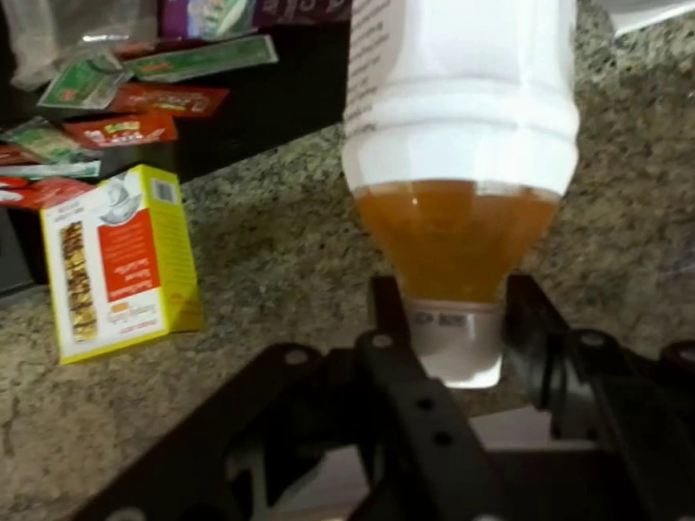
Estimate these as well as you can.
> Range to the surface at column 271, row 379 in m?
Relative to the camera, the surface at column 271, row 379 sits at a depth of 0.112 meters.
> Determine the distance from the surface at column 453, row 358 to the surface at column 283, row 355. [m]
The distance from the surface at column 453, row 358 to the surface at column 283, row 355 is 0.057 meters.
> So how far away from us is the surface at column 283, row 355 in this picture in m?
The surface at column 283, row 355 appears at a camera distance of 0.119 meters.
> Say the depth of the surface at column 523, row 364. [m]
From where the picture was taken, the surface at column 523, row 364 is about 0.152 meters away.
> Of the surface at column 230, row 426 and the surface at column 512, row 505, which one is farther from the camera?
In terms of distance to the camera, between the surface at column 512, row 505 and the surface at column 230, row 426 the larger belongs to the surface at column 230, row 426.
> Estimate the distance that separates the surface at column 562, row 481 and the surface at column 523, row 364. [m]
Between the surface at column 562, row 481 and the surface at column 523, row 364, the distance is 0.064 meters.
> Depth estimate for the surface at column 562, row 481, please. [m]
The z-distance from the camera to the surface at column 562, row 481 is 0.089 meters.
